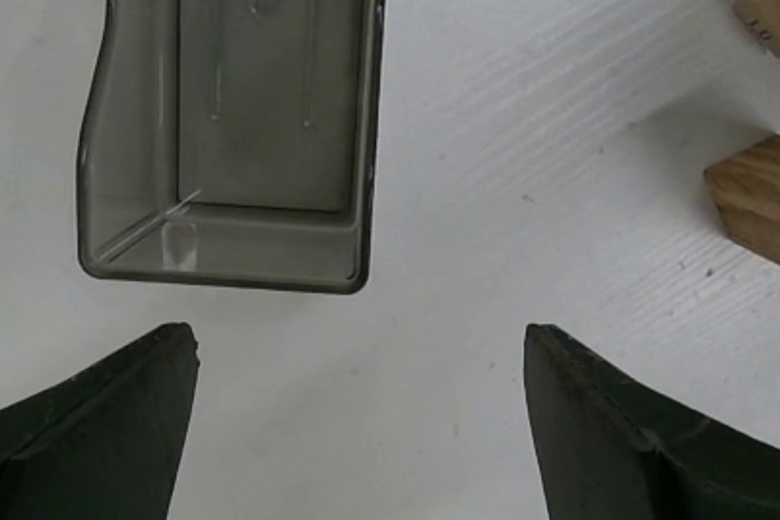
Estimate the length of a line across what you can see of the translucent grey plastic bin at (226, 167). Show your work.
Real size ≈ 9.3 cm
Opposite edges: (105, 36), (381, 36)
Size in the image = 381 - 105 = 276 px
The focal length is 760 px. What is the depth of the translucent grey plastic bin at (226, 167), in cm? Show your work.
Distance from the camera = focal length × real size / size in the image = 760 × 9.3 / 276 = 25.6 cm
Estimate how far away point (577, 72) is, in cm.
25.8
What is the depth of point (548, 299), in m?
0.28
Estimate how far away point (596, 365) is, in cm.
11.5
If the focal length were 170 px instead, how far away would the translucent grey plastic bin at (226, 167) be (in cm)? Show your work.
Distance from the camera = focal length × real size / size in the image = 170 × 9.3 / 276 = 5.7 cm
